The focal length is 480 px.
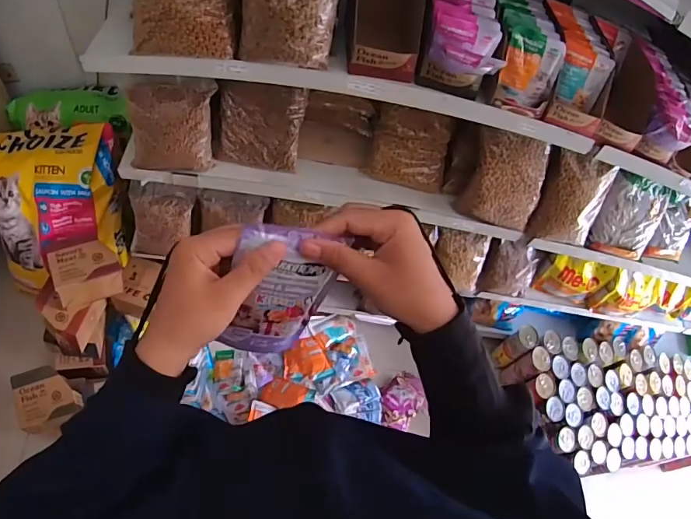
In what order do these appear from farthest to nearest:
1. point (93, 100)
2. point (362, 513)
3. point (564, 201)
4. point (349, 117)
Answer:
1. point (93, 100)
2. point (349, 117)
3. point (564, 201)
4. point (362, 513)

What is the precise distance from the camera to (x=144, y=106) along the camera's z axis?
0.787 meters

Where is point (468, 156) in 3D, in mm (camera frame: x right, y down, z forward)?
(250, -199, 914)

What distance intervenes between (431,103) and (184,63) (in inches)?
14.97

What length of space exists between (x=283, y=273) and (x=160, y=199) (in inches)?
28.65

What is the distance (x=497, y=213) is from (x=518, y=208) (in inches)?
1.77

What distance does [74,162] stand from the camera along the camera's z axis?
101.0 centimetres

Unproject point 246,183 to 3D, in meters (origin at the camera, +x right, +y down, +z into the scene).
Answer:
(-0.189, -0.149, 0.920)

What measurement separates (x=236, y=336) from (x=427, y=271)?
17.4cm

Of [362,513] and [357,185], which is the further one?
[357,185]

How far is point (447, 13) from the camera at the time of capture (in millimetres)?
593

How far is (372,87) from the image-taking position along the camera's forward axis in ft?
2.288

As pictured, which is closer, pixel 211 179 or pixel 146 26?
pixel 146 26

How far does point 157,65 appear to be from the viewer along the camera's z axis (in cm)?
64.4

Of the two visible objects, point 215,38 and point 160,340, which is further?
point 215,38

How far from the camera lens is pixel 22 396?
0.960 meters

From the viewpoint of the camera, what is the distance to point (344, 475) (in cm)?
29.0

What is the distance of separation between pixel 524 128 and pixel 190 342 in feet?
2.114

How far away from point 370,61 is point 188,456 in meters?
0.577

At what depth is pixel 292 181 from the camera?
3.057ft

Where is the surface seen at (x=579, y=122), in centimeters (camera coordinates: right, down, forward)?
(39.7, -22.0, 70.3)

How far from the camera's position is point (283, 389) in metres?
1.264

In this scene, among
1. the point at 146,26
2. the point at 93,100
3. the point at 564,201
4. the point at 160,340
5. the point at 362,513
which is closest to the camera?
the point at 362,513
